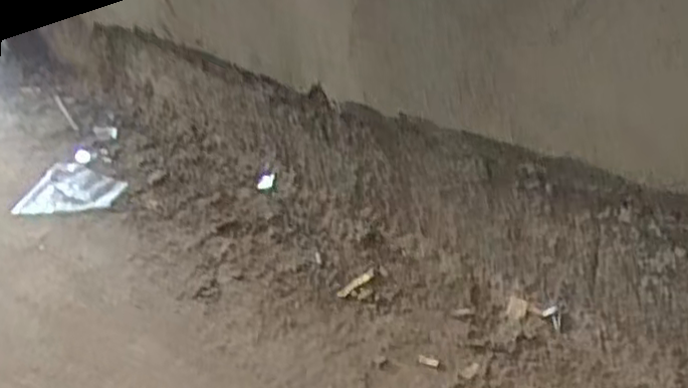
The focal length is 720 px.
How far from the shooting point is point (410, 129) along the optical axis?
1.005 meters

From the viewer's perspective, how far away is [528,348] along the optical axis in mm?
924

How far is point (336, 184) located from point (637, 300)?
52.8 centimetres

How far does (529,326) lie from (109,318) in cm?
62.2

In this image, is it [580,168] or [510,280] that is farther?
[510,280]

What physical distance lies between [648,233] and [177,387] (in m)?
0.623

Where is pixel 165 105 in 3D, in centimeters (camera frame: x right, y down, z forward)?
(-39.6, -19.7, 158.3)

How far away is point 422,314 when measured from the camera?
1008 mm

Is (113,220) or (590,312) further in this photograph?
(113,220)

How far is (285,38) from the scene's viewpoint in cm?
114.2

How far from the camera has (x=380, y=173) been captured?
3.668 feet

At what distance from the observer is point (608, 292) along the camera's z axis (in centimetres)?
88.0

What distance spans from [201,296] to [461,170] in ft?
1.489

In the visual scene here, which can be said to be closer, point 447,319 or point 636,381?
point 636,381

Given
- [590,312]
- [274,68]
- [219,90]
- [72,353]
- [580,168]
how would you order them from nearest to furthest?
[580,168] → [590,312] → [72,353] → [274,68] → [219,90]

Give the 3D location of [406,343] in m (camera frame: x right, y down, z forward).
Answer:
(0.085, 0.204, 0.980)

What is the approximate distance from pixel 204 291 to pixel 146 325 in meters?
0.103

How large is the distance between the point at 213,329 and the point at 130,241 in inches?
11.85

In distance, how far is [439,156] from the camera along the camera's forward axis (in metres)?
0.983

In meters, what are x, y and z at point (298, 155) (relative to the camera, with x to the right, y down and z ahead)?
(-0.080, -0.069, 1.268)

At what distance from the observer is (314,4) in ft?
3.348

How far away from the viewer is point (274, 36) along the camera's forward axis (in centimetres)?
117.0

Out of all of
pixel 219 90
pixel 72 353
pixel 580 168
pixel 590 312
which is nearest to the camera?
pixel 580 168
